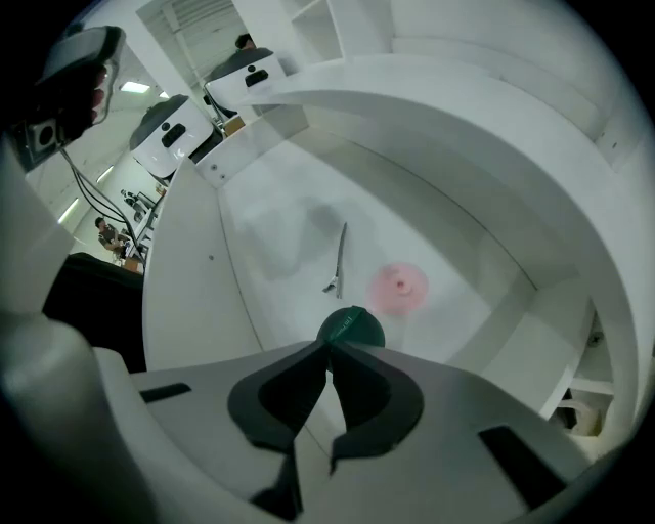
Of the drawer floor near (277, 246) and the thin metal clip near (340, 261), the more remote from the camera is the drawer floor.
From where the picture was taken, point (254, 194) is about 10.0 inches away.
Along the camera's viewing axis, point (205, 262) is 6.2 inches out.
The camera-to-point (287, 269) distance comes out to 7.0 inches.
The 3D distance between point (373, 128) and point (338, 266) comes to 8.3 inches.
